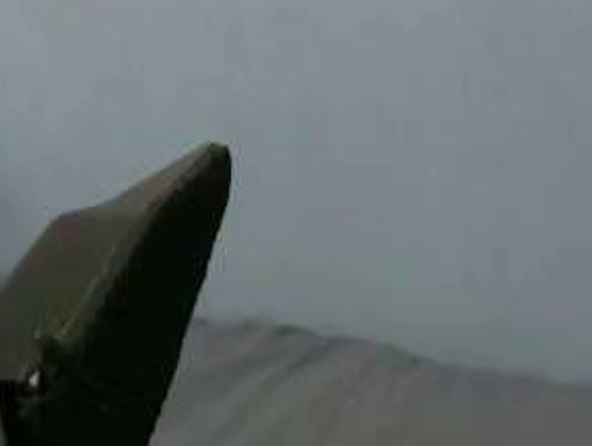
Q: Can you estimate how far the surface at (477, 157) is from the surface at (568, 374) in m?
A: 0.217 m
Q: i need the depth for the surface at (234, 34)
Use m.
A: 0.807 m
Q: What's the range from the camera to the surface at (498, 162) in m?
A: 0.701 m
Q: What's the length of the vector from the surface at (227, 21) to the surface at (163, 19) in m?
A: 0.087 m
